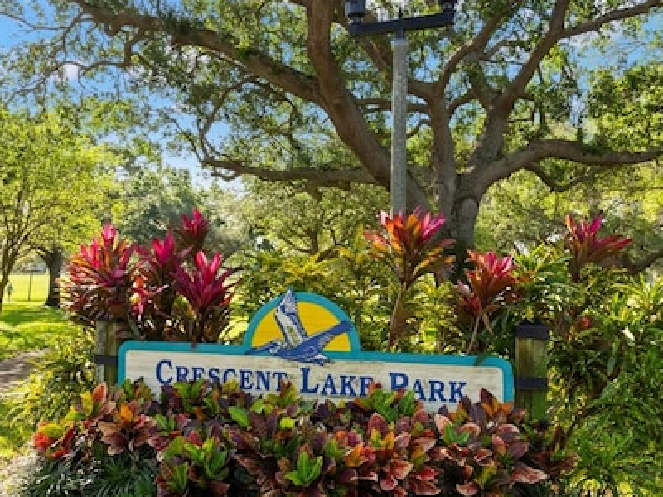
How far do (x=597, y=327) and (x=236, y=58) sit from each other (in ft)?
20.3

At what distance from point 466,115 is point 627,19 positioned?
3.50 metres

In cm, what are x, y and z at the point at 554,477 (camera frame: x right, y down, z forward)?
(109, 112, 267)

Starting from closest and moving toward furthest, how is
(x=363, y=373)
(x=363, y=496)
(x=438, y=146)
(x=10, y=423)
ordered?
1. (x=363, y=496)
2. (x=363, y=373)
3. (x=10, y=423)
4. (x=438, y=146)

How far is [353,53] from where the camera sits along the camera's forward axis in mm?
9243

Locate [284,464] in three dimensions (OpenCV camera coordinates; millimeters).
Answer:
(-219, 991, 2451)

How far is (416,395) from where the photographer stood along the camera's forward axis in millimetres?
3084

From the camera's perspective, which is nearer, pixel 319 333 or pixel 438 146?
pixel 319 333

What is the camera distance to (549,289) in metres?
3.16

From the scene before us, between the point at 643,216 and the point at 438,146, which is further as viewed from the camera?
the point at 643,216

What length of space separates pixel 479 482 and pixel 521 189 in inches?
581

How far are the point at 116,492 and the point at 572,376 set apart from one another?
2.67 metres

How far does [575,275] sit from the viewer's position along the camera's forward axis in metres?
3.51

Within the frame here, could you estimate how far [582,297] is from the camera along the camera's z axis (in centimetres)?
319

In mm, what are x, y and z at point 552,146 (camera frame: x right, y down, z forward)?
(3577, -1646, 9016)

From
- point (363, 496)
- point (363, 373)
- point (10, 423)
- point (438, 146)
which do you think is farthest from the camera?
point (438, 146)

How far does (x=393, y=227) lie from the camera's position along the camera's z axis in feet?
10.9

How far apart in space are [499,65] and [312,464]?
8528 mm

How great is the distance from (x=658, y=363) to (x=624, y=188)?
11.2m

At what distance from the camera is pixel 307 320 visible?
3263mm

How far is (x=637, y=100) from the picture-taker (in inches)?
339

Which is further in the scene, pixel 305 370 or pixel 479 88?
pixel 479 88

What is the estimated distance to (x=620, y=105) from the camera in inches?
338
